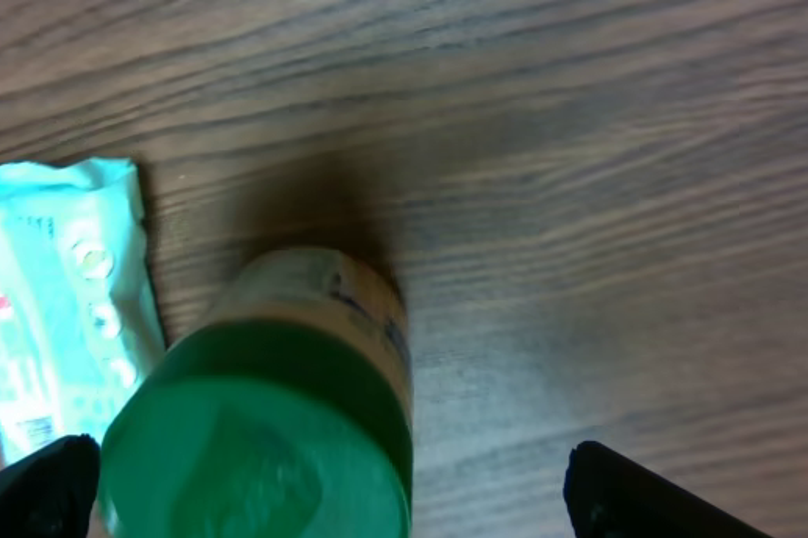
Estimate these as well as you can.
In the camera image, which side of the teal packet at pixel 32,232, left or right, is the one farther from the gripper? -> left
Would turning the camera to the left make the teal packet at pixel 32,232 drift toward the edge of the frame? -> no
